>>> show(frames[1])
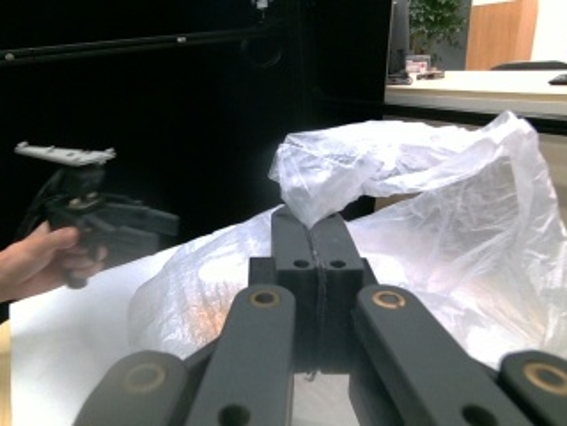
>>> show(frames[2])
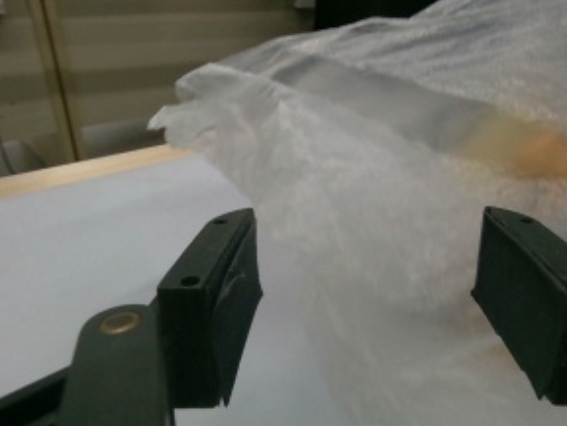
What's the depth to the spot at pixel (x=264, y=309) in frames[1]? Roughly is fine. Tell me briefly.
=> Looks like 7 centimeters.
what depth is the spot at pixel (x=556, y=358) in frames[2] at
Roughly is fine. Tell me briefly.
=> Close to 7 centimeters.
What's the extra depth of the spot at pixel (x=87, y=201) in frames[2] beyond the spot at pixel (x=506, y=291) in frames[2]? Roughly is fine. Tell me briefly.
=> 28 centimeters.
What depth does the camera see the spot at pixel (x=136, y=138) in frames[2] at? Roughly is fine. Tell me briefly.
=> Approximately 159 centimeters.
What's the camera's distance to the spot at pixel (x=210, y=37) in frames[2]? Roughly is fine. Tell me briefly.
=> Somewhere near 155 centimeters.
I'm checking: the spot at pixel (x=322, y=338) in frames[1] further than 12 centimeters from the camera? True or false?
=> False
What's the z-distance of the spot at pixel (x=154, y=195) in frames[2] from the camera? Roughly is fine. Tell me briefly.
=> Close to 37 centimeters.
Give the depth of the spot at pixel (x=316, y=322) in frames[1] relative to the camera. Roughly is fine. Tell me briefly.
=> The camera is 8 centimeters from the spot at pixel (x=316, y=322) in frames[1].
